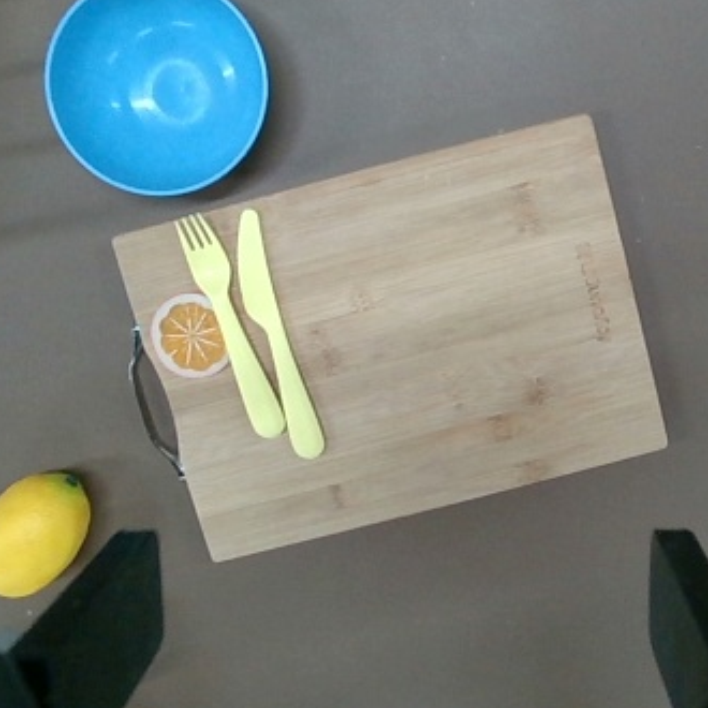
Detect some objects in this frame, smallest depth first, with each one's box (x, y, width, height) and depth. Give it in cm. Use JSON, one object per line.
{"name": "yellow fork", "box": [176, 215, 109, 223], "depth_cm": 55.0}
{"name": "yellow knife", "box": [238, 208, 88, 251], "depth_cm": 55.6}
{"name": "wooden cutting board", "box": [114, 116, 553, 444], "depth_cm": 56.3}

